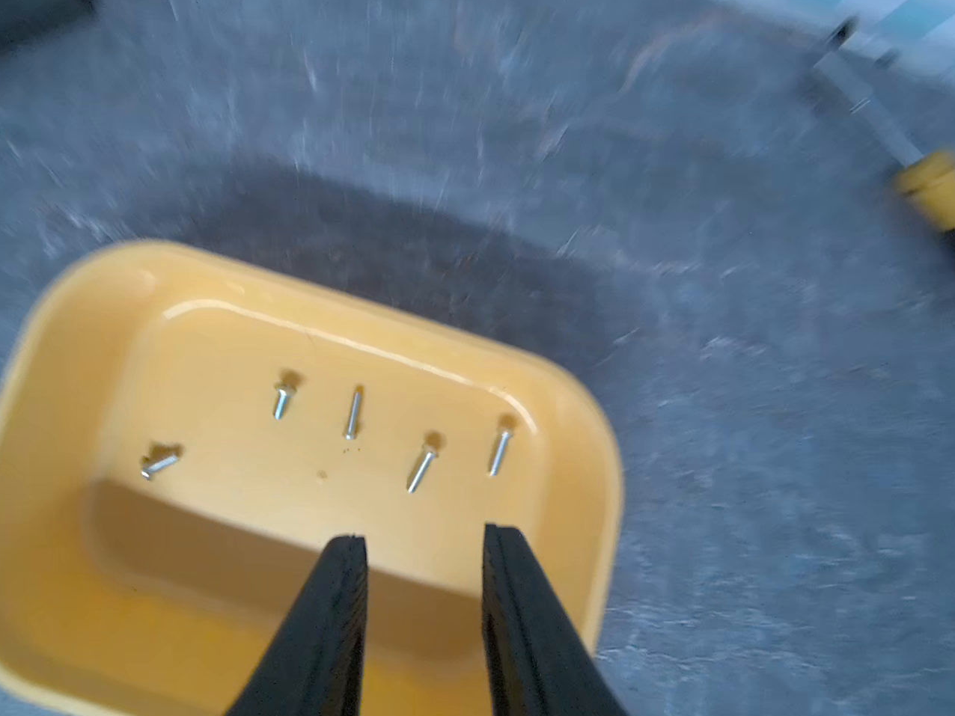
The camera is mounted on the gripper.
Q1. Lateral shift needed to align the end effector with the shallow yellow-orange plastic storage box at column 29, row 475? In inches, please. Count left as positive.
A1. +6.8

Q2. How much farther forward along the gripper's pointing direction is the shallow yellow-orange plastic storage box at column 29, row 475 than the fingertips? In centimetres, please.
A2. 9.6

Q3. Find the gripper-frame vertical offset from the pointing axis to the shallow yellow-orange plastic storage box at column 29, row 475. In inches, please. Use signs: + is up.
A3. -3.0

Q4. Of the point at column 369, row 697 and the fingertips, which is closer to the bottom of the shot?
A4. the point at column 369, row 697

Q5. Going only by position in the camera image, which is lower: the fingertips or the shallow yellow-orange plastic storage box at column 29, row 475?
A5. the fingertips

